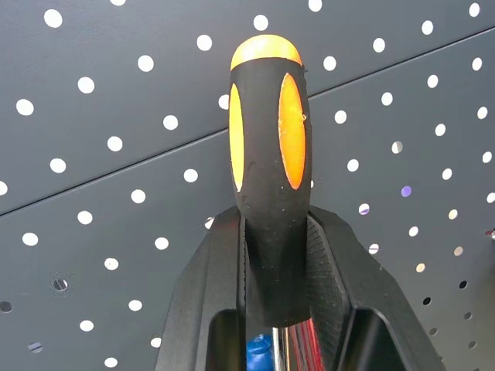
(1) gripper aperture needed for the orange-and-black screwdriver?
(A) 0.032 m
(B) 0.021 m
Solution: B
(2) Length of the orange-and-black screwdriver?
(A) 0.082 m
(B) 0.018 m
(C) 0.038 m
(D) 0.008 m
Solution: A
